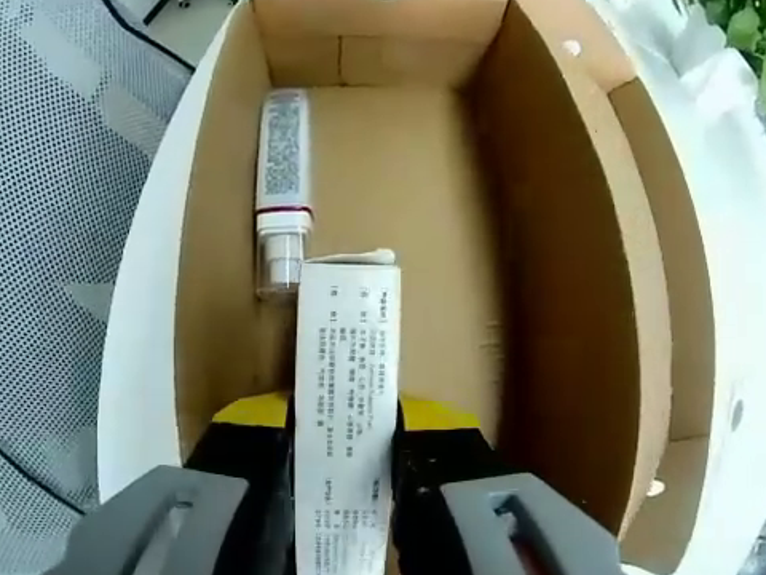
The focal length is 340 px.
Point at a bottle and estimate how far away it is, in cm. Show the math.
Pixel: (283, 168)
Endpoints: (256, 194), (310, 194)
Span in the image = 310 − 256 = 54 px
True span ≈ 2.8 cm
Distance from the camera = focal length × true span ÷ span in the image = 340 × 2.8 ÷ 54 = 17.6 cm
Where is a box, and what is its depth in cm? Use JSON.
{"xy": [474, 154], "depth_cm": 20.2}
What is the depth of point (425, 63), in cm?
19.6
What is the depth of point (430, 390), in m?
0.159
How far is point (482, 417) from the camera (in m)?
0.153
